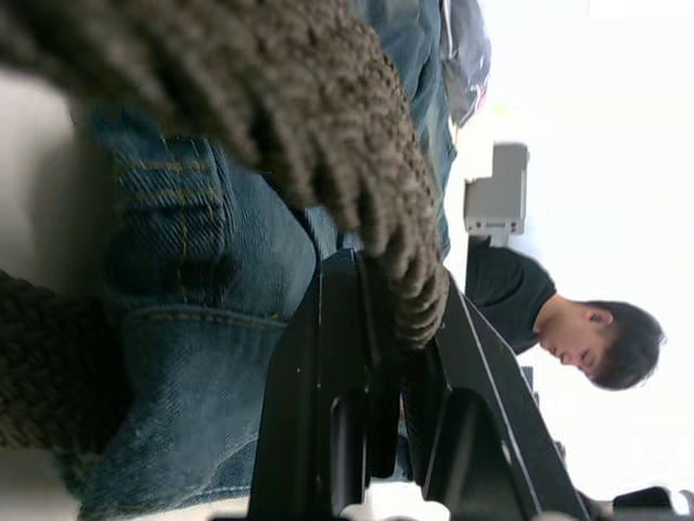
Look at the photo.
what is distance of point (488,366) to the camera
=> 0.06 metres.
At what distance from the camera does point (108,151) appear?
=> 0.09 metres or so.
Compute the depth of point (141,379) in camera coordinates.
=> 0.08 metres.
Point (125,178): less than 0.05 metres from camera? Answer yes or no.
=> no
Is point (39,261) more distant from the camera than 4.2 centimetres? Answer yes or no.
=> yes
